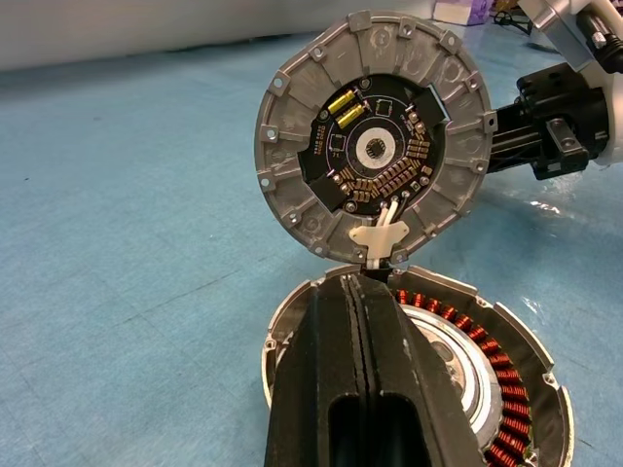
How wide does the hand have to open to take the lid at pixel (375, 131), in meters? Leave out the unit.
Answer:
0.089
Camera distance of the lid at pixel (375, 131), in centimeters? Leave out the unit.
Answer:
14.3
